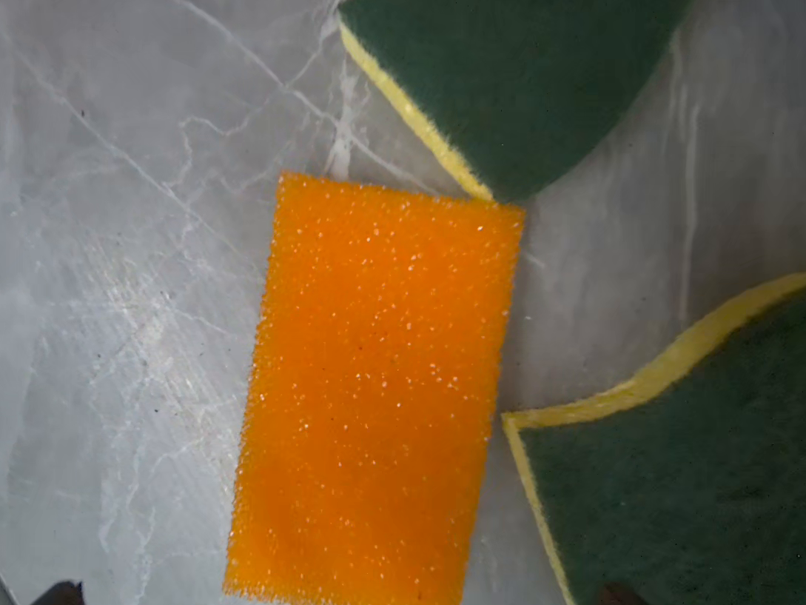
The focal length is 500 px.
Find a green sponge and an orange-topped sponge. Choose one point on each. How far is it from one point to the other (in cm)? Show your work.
Green sponge: pixel (802, 440), depth ≈ 12.6 cm
Orange-topped sponge: pixel (383, 321), depth ≈ 13.6 cm
Offset in the image plane ≈ 10.9 cm
Depth offset = 13.6 - 12.6 = 1.0 cm
Straight-line distance = sqrt(offset in the image plane^2 + depth offset^2) = sqrt(10.9^2 + 1.0^2) = 10.9 cm
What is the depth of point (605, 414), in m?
0.136
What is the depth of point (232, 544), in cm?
14.2
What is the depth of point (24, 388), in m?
0.167
